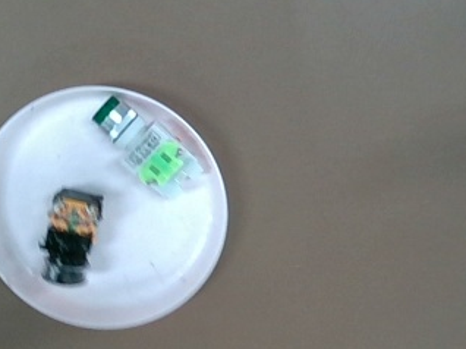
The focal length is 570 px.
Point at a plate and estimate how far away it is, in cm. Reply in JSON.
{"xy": [156, 252], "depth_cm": 44.2}
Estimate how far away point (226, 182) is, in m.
0.431
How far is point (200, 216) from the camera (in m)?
0.434
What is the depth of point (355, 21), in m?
0.402
